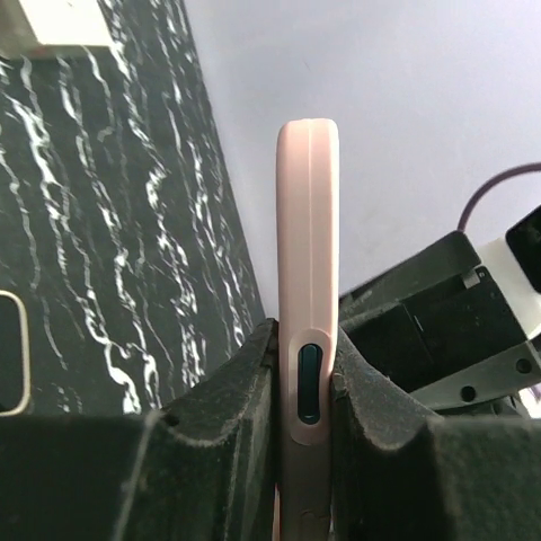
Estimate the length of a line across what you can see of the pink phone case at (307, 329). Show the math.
True size ≈ 1.2 cm
Edges: (278, 329), (337, 329)
Size in the image = 337 - 278 = 59 px
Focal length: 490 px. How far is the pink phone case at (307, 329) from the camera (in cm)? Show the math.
Distance from the camera = focal length × true size / size in the image = 490 × 1.2 / 59 = 10.0 cm
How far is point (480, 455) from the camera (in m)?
0.032
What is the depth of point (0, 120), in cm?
33.6
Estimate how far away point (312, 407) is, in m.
0.102
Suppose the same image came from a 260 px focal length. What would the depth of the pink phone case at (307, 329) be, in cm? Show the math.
Distance from the camera = focal length × true size / size in the image = 260 × 1.2 / 59 = 5.3 cm
